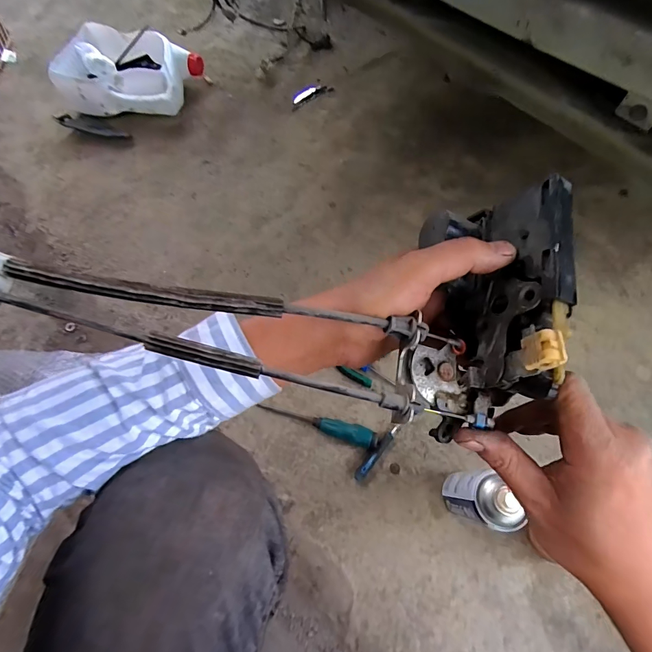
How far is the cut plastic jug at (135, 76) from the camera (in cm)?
89.4
